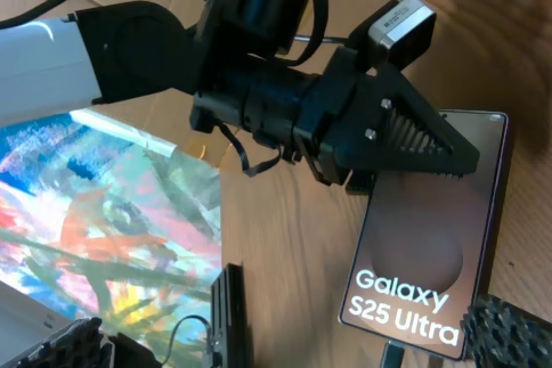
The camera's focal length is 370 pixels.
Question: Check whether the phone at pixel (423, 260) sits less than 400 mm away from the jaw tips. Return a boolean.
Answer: true

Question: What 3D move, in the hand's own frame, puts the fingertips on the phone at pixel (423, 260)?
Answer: 96 mm right, 59 mm down, 127 mm forward

